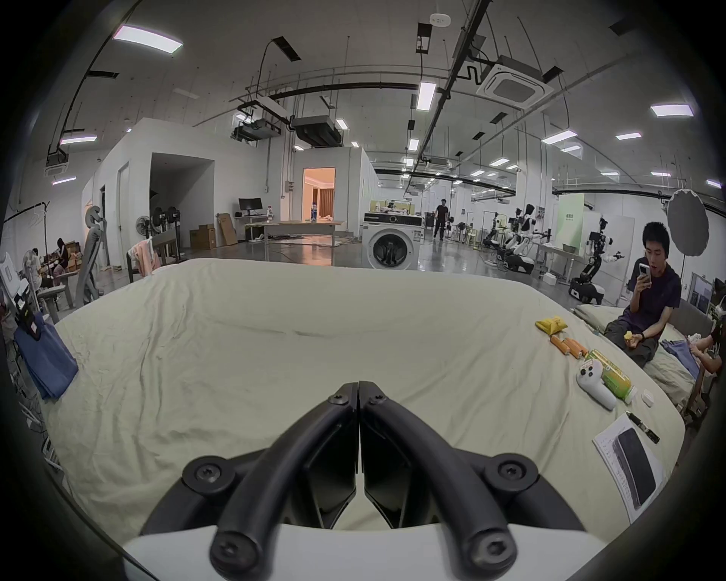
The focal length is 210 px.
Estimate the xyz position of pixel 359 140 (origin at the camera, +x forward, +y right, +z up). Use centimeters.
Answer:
(749.3, -15.2, 622.1)

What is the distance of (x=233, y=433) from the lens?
0.211 metres

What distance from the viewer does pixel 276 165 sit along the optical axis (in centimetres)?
567.3

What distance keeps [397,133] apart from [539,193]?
5.860m

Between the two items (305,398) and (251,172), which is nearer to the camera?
(305,398)

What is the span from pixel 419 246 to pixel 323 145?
594.8cm

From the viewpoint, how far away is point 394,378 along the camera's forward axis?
1.129 feet

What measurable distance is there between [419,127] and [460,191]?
3.311 metres

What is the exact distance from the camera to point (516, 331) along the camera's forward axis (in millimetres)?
488

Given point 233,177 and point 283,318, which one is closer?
point 283,318

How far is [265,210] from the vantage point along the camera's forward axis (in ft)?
20.161

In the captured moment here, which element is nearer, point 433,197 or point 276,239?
point 276,239

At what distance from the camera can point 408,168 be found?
295.82 inches

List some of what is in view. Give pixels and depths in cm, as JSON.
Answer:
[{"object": "warmly lit doorway", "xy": [318, 192], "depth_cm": 696.2}]

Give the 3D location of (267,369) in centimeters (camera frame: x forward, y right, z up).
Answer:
(33.6, -16.8, -13.7)

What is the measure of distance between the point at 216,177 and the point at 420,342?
20.219ft

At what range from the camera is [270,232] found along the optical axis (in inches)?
80.96

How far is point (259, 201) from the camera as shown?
5.502 metres
